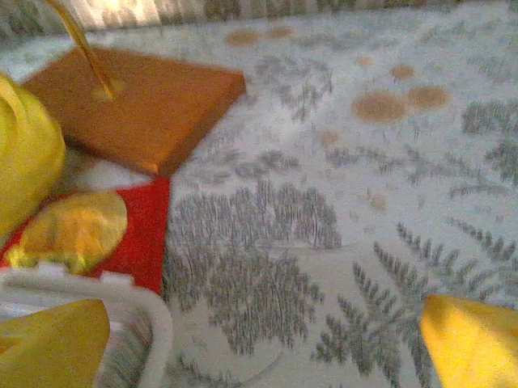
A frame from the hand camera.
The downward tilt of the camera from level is 52°.
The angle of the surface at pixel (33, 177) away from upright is 31°.
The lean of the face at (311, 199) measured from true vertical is 90°.
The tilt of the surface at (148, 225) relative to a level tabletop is 23°.
